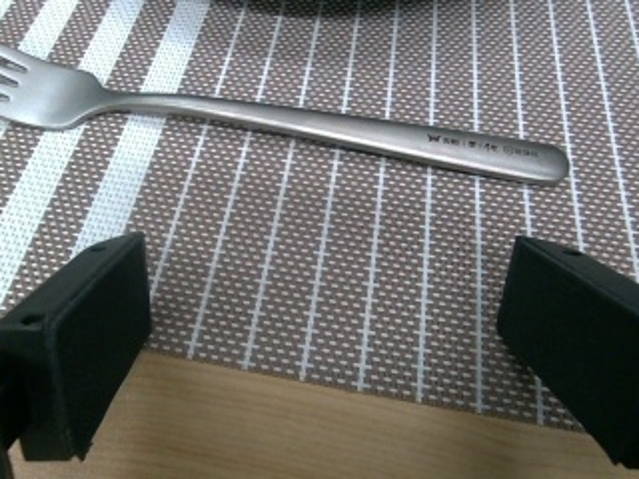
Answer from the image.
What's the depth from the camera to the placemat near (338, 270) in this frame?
Around 10.7 cm.

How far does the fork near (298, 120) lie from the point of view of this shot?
Around 12.0 cm.

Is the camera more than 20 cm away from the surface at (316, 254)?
No.

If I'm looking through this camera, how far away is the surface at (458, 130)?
Around 12.3 cm.

